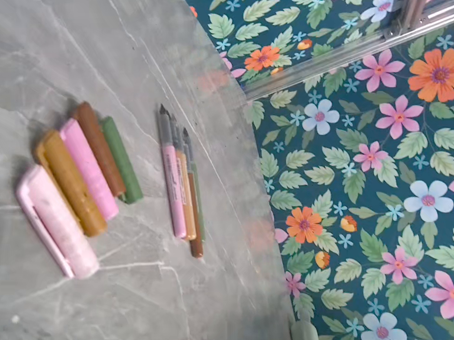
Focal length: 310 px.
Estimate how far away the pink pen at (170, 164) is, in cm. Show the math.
Actual span ≈ 12.3 cm
Endpoints: (162, 106), (182, 238)
Span in pixels = sqrt((182 - 162)^2 + (238 - 106)^2) = 134 px
Distance = focal length * actual span / span in pixels = 310 * 12.3 / 134 = 28.5 cm
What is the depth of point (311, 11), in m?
0.651
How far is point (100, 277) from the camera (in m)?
0.185
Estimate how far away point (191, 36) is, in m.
0.491
